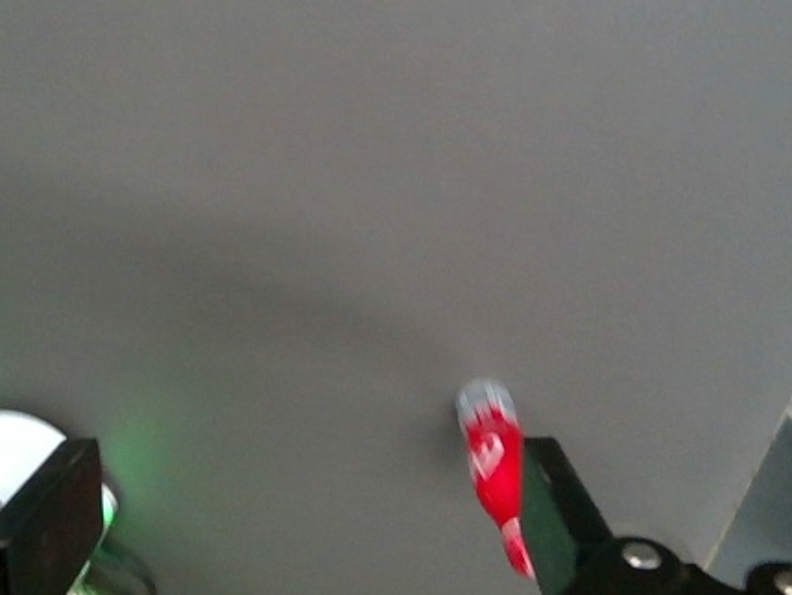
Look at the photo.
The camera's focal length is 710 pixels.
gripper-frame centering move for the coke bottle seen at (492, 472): Right by 12 cm / down by 20 cm.
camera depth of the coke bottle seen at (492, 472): 54 cm.
